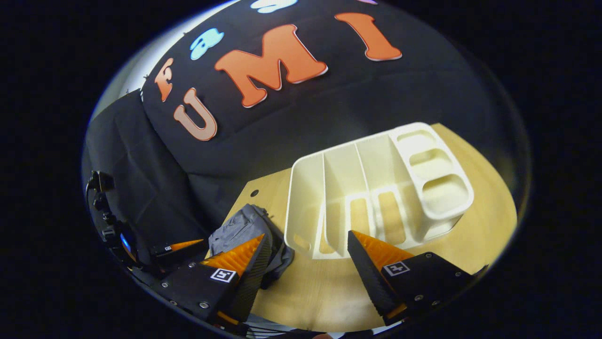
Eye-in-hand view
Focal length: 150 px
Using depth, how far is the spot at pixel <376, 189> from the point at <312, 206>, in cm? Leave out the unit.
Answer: 18.7
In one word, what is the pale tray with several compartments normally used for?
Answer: Organizing
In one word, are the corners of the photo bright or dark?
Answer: Dark
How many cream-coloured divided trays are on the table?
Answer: Just one
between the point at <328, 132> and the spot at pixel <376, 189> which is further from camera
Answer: point at <328, 132>
